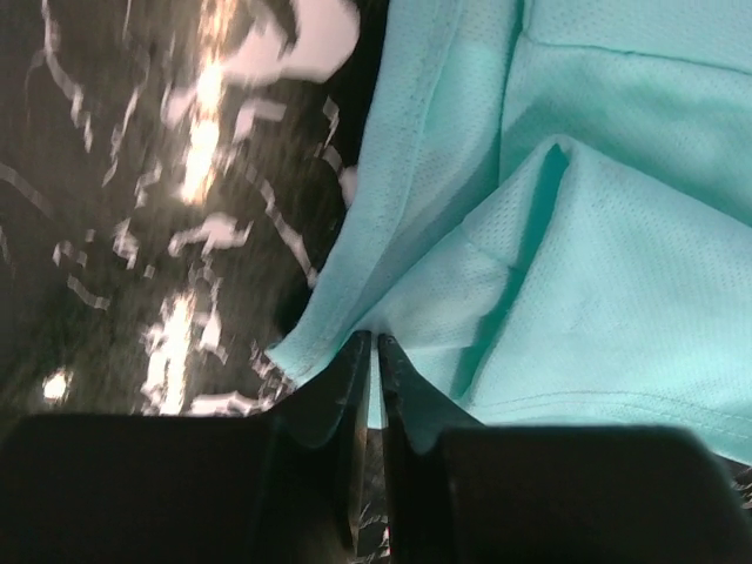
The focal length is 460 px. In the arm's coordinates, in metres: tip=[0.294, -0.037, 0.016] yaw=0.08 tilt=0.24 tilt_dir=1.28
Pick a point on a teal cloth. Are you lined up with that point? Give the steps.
Teal cloth: at (546, 235)
Where the gripper would land: (371, 345)
Gap right in the picture ≈ 0.047 m
Gap up in the picture ≈ 0.043 m
Picture right, in the arm's axes = (cos(yaw), sin(yaw)) = (cos(0.08), sin(0.08)) = (0.997, 0.080)
Picture up, in the arm's axes = (-sin(yaw), cos(yaw)) = (-0.080, 0.997)
Move = gap right * picture right + gap up * picture up = 0.047 * (0.997, 0.080) + 0.043 * (-0.080, 0.997) = (0.043, 0.047) m
New position = tip + move = (0.294, -0.037) + (0.043, 0.047) = (0.337, 0.010) m
Distance to move = sqrt(0.043^2 + 0.047^2) = 0.064 m
Lined up (within 0.02 m)? 0.064 >= 0.02, so no
